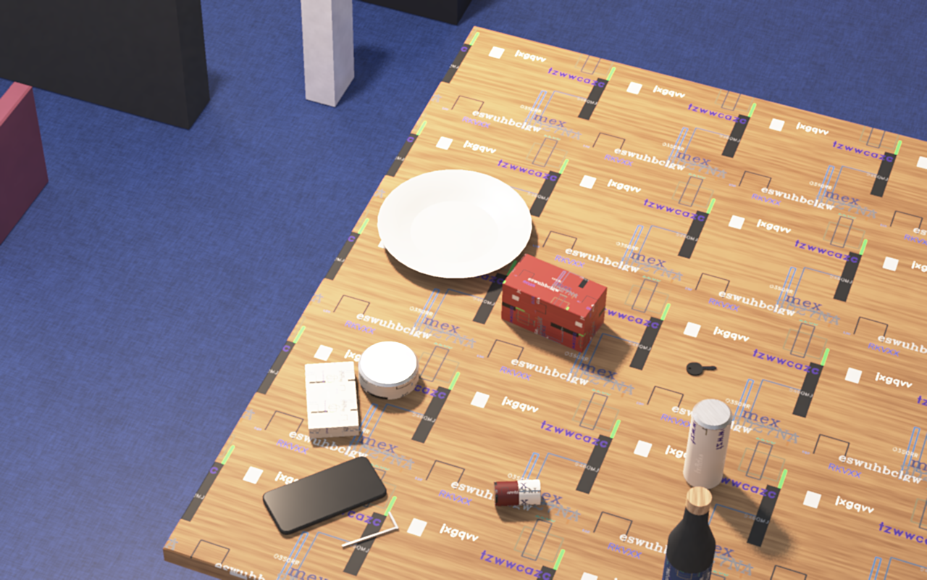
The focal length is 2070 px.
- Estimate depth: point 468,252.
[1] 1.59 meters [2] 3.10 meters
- [2]
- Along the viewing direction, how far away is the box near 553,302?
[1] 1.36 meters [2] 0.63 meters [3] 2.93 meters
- [3]
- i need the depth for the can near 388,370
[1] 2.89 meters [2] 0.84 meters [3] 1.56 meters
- [1]
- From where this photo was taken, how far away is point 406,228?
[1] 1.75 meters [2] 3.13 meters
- [2]
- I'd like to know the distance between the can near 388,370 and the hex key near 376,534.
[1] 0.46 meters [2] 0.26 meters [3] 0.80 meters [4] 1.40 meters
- [2]
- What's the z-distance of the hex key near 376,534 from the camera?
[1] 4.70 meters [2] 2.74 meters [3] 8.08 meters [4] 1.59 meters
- [2]
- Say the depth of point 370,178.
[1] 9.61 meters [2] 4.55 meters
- [2]
